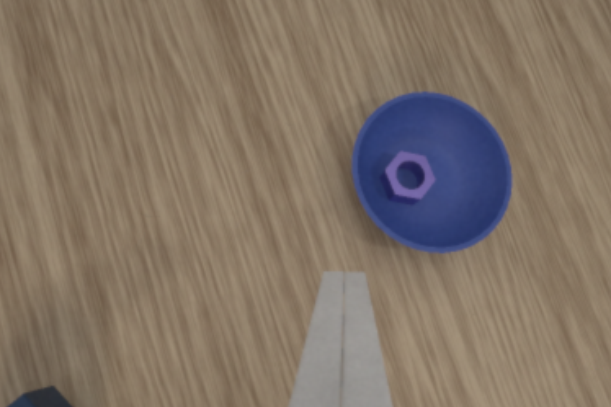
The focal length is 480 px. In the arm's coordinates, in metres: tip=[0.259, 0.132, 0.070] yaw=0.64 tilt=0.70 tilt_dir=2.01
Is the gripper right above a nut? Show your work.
Nut: at (415, 169)
Spot straight below the gripper: (309, 305)
Gap right in the image ~ 0.058 m
Gap up in the image ~ 0.081 m
Image right, in the arm's axes = (cos(yaw), sin(yaw)) = (cos(0.64), sin(0.64)) = (0.802, 0.597)
Image up, in the arm's axes = (-sin(yaw), cos(yaw)) = (-0.597, 0.802)
Move = gap right * image right + gap up * image up = 0.058 * (0.802, 0.597) + 0.081 * (-0.597, 0.802) = (-0.002, 0.100) m
Goal = tip + move = (0.259, 0.132) + (-0.002, 0.100) = (0.257, 0.232) m
Distance to move = sqrt((-0.002)**2 + 0.100**2) = 0.100 m
Lined up (within 0.02 m)? 0.100 >= 0.02, so no
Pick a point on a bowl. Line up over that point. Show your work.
Bowl: at (453, 161)
Spot straight below the gripper: (309, 305)
Gap right in the image ~ 0.083 m
Gap up in the image ~ 0.090 m
Image right, in the arm's axes = (cos(yaw), sin(yaw)) = (cos(0.64), sin(0.64)) = (0.802, 0.597)
Image up, in the arm's axes = (-sin(yaw), cos(yaw)) = (-0.597, 0.802)
Move = gap right * image right + gap up * image up = 0.083 * (0.802, 0.597) + 0.090 * (-0.597, 0.802) = (0.013, 0.122) m
Goal = tip + move = (0.259, 0.132) + (0.013, 0.122) = (0.272, 0.254) m
Distance to move = sqrt(0.013**2 + 0.122**2) = 0.123 m
Lined up to begin with (within 0.02 m)? 0.123 >= 0.02, so no
